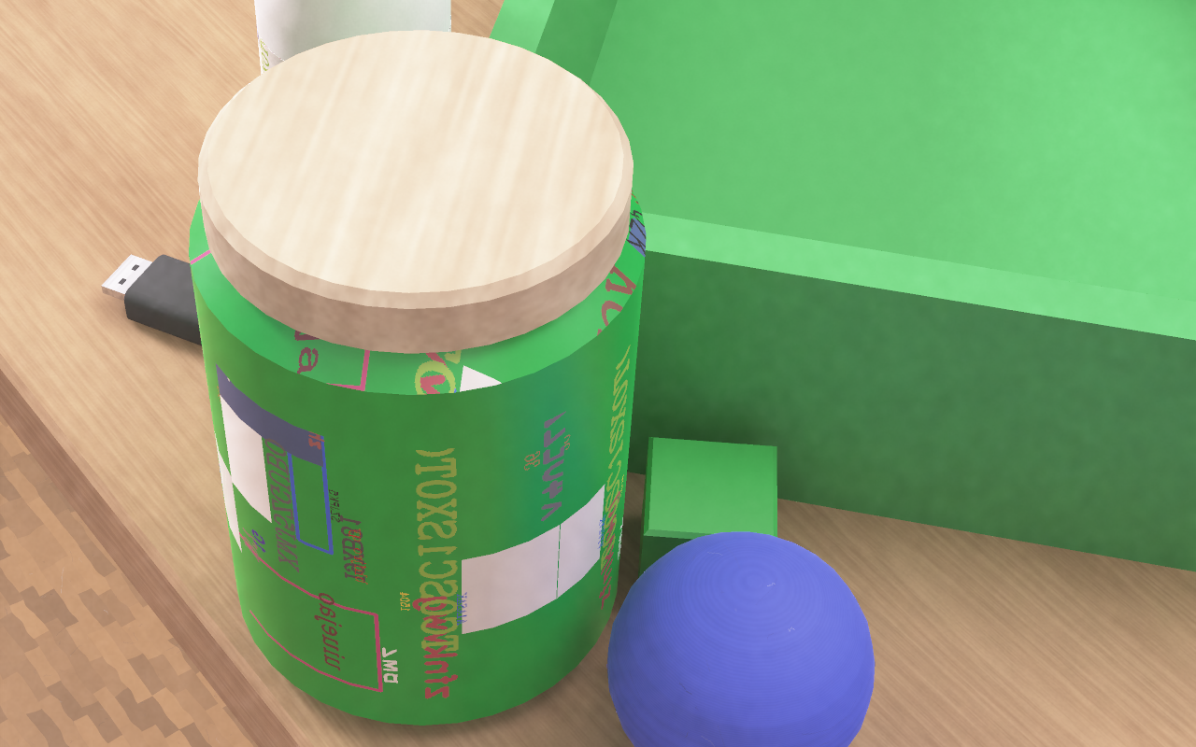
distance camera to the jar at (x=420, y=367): 13.6 inches
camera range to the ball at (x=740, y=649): 14.9 inches
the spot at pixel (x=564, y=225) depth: 13.7 inches
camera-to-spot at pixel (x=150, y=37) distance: 23.7 inches
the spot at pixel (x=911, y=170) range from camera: 22.3 inches
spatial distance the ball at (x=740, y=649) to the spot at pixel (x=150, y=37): 12.7 inches
